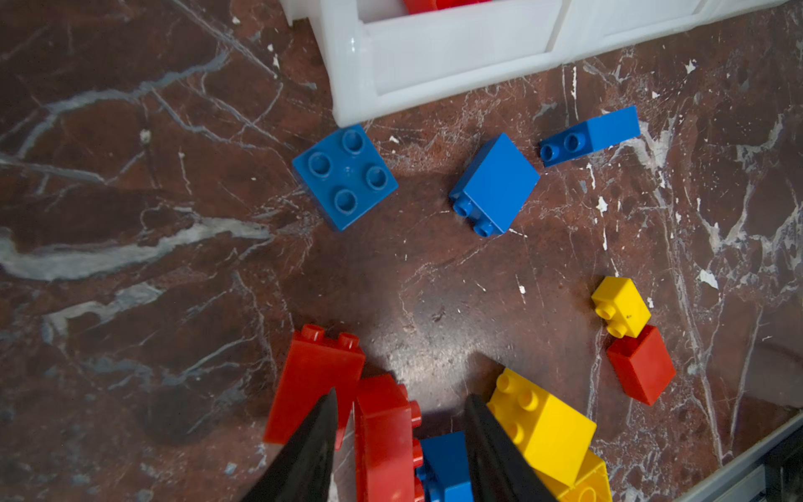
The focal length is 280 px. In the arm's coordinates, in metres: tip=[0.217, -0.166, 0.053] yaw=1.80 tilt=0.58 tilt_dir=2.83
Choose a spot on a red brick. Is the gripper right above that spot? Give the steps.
Red brick: pixel (385, 434)
Going straight down, the gripper lands at: (366, 362)
Error right in the image ≈ 0.001 m
Error up in the image ≈ -0.017 m
Image right, in the arm's axes = (cos(yaw), sin(yaw)) = (cos(1.80), sin(1.80)) = (-0.227, 0.974)
Image up, in the arm's axes = (-sin(yaw), cos(yaw)) = (-0.974, -0.227)
Move = error right * image right + error up * image up = 0.001 * (-0.227, 0.974) + (-0.017) * (-0.974, -0.227) = (0.016, 0.005) m
New position = tip + move = (0.217, -0.166) + (0.016, 0.005) = (0.233, -0.161) m
Length of the move = sqrt(0.016^2 + 0.005^2) = 0.017 m
Lined up (within 0.02 m)? 0.017 < 0.02, so yes
